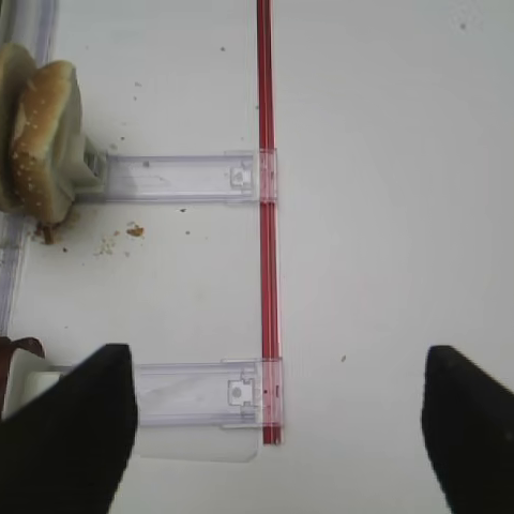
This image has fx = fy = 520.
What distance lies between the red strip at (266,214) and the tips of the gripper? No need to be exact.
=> 24 cm
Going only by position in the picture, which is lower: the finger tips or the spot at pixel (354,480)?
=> the spot at pixel (354,480)
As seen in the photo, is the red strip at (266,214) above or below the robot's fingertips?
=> above
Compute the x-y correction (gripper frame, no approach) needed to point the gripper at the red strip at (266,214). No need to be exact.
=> left 1 cm; down 4 cm
